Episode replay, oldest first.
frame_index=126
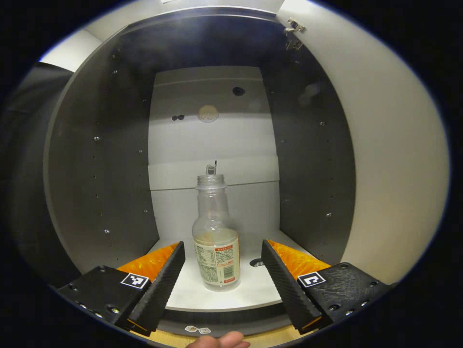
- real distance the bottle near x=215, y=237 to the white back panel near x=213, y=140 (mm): 298
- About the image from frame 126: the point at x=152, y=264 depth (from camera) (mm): 90
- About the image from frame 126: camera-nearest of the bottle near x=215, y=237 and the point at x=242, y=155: bottle near x=215, y=237
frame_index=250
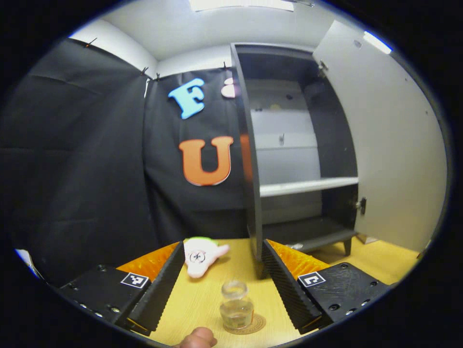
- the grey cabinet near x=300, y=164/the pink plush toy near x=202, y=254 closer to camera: pink plush toy
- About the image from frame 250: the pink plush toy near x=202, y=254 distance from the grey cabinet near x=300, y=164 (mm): 582
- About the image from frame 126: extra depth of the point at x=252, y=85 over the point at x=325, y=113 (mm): 232
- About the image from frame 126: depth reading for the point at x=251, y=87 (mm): 415
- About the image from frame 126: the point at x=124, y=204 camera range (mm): 241
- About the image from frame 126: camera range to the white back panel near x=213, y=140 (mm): 399
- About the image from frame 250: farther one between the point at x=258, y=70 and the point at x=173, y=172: point at x=173, y=172
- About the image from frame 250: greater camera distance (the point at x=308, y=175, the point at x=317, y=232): point at x=308, y=175
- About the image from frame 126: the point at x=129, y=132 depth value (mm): 271
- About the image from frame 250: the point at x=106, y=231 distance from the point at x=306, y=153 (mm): 1063
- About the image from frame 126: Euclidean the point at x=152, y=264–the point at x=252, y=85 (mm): 534
